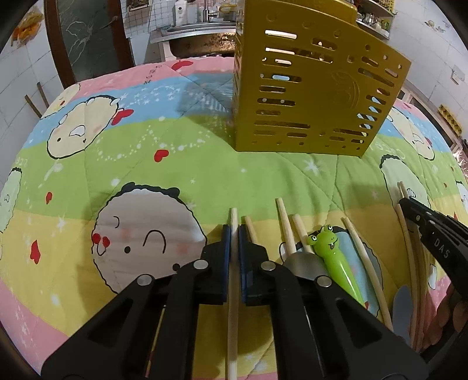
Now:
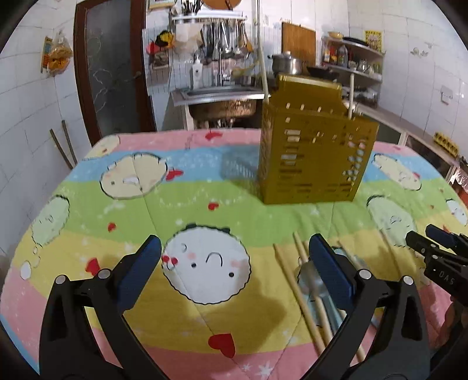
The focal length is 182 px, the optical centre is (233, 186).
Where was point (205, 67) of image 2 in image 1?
[190, 4]
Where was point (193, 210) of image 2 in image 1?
[134, 164]
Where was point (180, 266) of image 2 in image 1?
[112, 250]
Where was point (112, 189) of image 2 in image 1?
[56, 147]
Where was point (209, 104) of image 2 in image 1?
[191, 38]
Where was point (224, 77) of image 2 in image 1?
[211, 12]
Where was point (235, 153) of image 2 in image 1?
[204, 82]
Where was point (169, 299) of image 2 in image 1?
[102, 297]
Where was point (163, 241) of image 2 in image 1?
[95, 212]
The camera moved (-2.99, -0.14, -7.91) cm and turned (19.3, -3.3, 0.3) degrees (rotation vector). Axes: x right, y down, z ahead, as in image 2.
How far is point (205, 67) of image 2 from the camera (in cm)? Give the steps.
In image 1: (190, 4)
Lens distortion: too large to triangulate
Depth by eye ≈ 119.1 cm
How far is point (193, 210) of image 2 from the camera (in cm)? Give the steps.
In image 1: (134, 164)
Lens distortion: too large to triangulate
Depth by eye ≈ 22.9 cm
